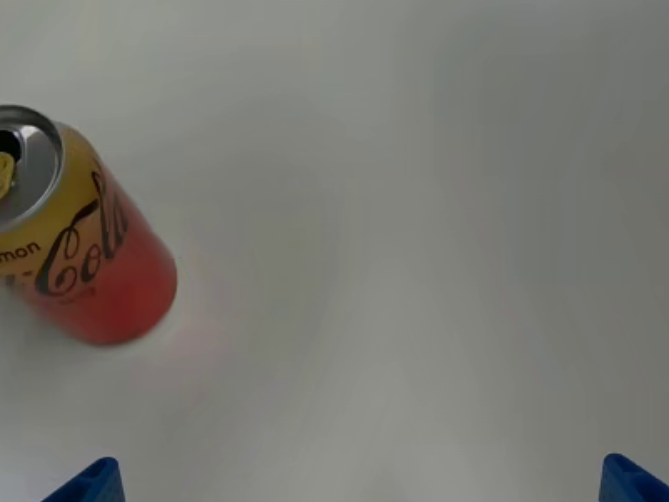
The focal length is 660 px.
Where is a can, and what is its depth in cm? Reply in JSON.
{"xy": [39, 209], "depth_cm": 22.8}
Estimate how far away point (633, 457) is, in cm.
30.8
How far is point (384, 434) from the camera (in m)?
0.314
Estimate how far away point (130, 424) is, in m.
0.319
